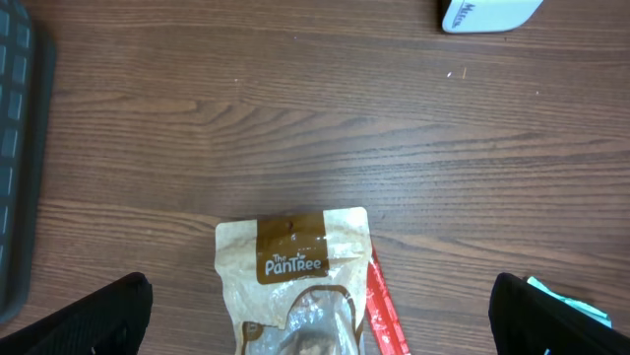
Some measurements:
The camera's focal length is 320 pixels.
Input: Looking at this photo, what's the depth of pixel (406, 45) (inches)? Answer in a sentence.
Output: Pixel (406, 45) sits 13.9 in from the camera.
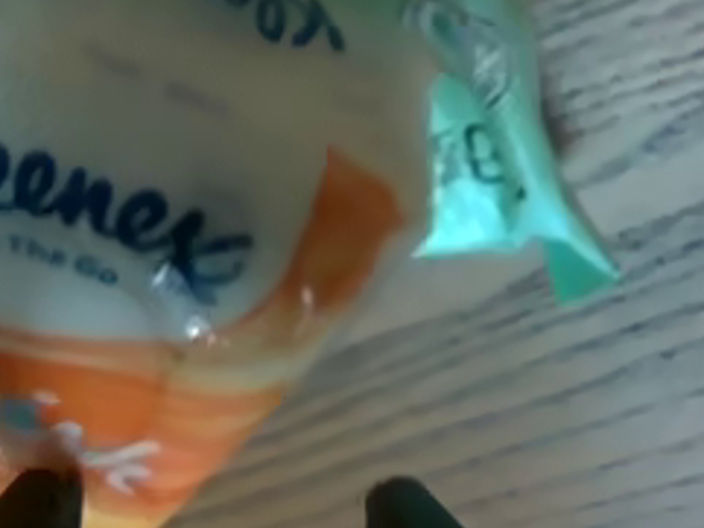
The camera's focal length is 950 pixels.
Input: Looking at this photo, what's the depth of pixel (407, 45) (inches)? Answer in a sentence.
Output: Pixel (407, 45) sits 3.1 in from the camera.
